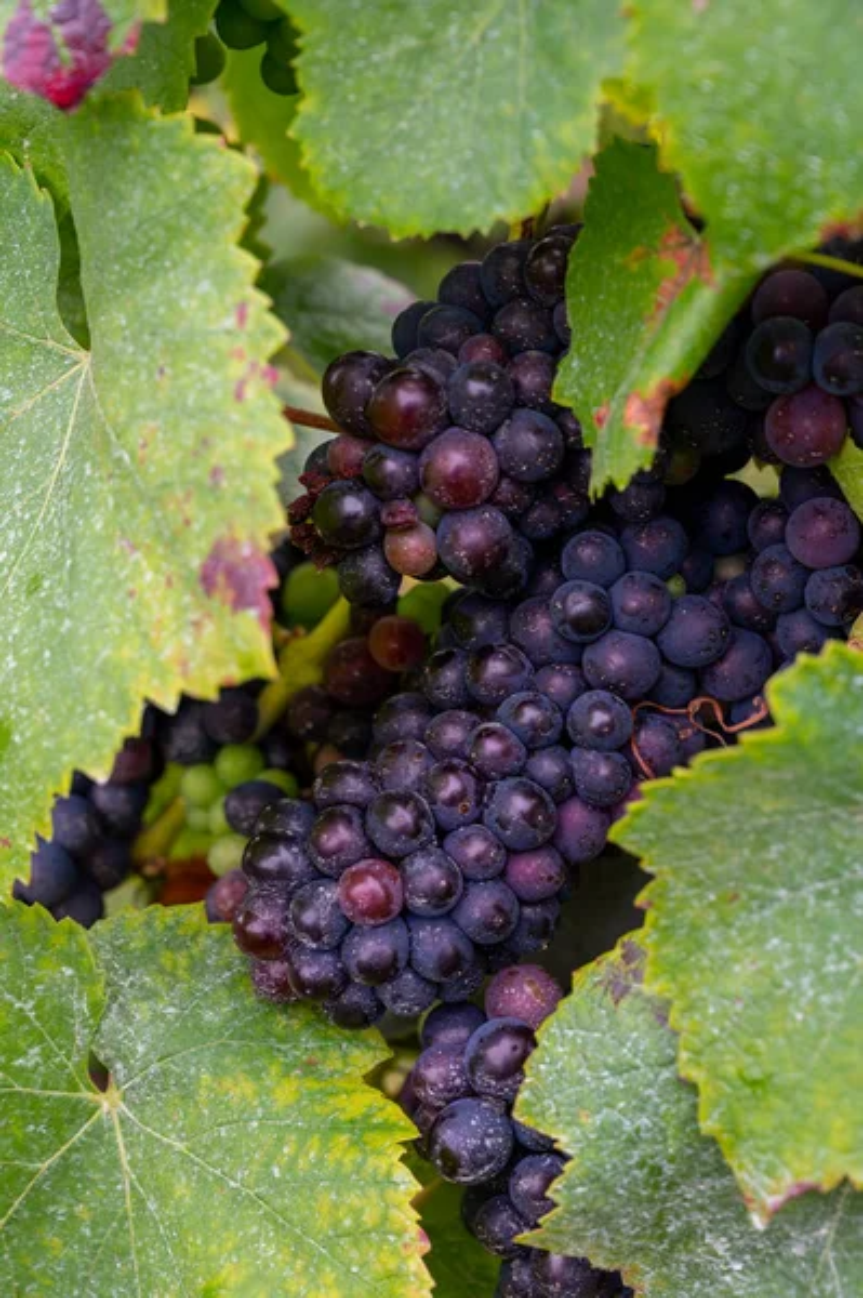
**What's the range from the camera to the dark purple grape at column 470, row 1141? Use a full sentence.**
The range from the camera to the dark purple grape at column 470, row 1141 is 36.3 cm.

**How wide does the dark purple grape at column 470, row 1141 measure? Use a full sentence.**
The width across the dark purple grape at column 470, row 1141 works out to 1.4 cm.

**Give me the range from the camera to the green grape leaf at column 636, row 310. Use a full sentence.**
The camera sees the green grape leaf at column 636, row 310 at a depth of 34.2 cm.

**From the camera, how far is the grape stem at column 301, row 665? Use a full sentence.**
The image puts the grape stem at column 301, row 665 at a depth of 44.2 cm.

